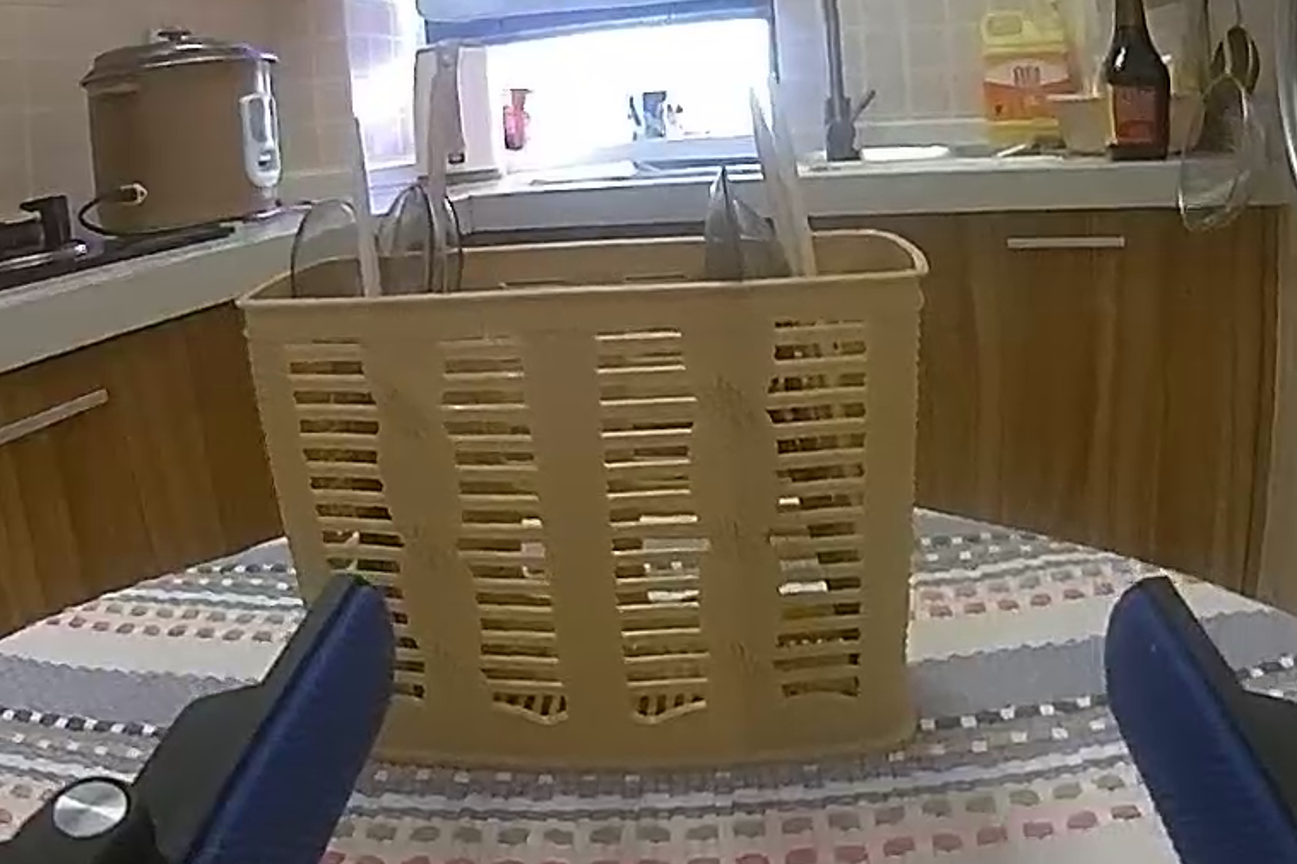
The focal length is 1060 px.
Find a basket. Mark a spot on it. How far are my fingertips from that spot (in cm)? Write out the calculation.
Where the fingertips would meet: at (768, 622), depth ~ 12.9 cm
Basket: at (591, 483), depth ~ 27.1 cm
Ahead = object depth - fingertip depth = 27.1 - 12.9 = 14.2 cm
Right of the fingertips ~ -4.5 cm
Down from the fingertips ~ 0.3 cm
Straight-line distance = sqrt(ahead**2 + right**2 + down**2) = sqrt(14.2**2 + (-4.5)**2 + 0.3**2) = 14.9 cm
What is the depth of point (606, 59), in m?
1.895
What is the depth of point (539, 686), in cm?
28.6
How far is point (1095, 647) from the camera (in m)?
0.344
